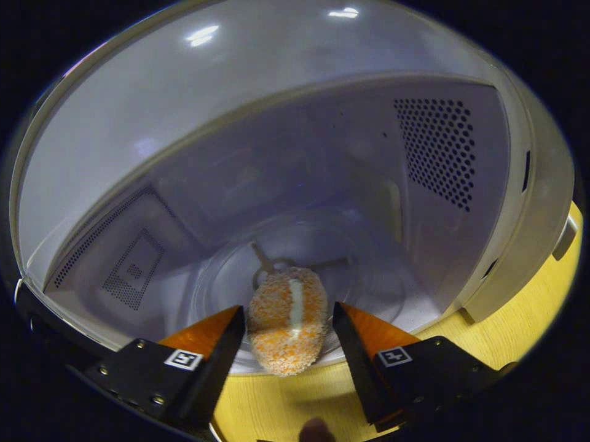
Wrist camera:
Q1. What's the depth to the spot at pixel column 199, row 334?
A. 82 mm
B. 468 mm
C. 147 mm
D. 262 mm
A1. A

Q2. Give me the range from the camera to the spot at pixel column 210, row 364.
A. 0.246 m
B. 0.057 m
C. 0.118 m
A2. B

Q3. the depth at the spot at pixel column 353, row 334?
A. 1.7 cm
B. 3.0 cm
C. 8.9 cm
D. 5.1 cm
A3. C

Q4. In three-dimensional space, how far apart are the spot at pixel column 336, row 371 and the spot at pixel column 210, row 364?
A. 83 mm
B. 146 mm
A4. B

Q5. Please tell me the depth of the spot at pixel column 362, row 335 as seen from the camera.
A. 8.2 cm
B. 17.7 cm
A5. A

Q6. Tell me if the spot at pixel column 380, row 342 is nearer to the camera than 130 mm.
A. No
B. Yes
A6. B

